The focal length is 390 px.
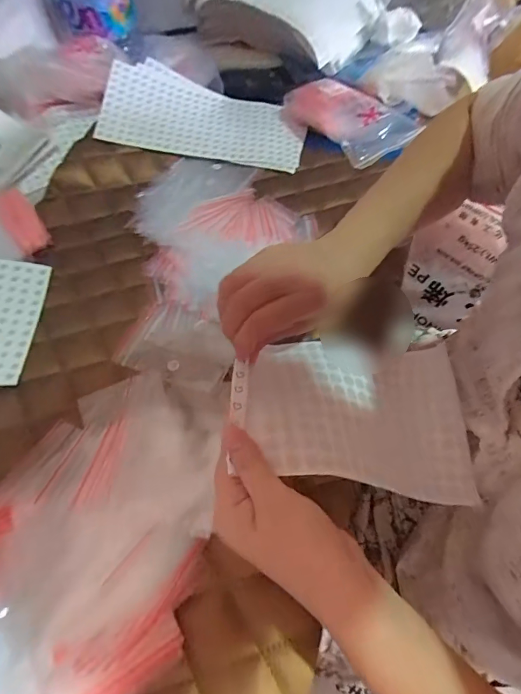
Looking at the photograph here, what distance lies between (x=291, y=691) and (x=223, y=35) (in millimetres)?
784

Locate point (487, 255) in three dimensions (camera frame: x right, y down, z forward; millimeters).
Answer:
(360, -145, 622)

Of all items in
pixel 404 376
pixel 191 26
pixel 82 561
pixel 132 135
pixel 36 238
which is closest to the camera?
pixel 82 561

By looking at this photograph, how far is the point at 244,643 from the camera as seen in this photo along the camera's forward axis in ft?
0.801

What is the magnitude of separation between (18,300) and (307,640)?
37.5cm

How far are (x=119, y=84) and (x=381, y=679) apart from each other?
638mm

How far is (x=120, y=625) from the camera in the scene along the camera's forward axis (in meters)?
0.232

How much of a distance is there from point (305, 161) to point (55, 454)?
0.433 metres

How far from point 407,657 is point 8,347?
37.5 centimetres

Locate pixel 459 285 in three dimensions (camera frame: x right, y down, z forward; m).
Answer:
(0.348, -0.108, 0.687)

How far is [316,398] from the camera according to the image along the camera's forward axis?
0.927 ft

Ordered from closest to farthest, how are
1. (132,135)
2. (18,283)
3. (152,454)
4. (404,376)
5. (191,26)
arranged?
(152,454) → (404,376) → (18,283) → (132,135) → (191,26)

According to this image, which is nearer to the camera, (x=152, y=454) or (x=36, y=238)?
(x=152, y=454)

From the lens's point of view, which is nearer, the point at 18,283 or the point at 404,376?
the point at 404,376

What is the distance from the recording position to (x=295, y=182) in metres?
0.480

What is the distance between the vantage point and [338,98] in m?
0.498

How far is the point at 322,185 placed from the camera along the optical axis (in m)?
0.477

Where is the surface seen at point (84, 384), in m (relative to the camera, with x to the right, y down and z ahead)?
(-0.153, 0.033, 0.342)

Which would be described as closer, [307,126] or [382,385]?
[382,385]

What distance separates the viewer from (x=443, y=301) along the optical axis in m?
0.716

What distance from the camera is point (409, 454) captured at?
12.06 inches

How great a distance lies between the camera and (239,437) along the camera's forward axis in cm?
23.9

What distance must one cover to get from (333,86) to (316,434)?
492mm
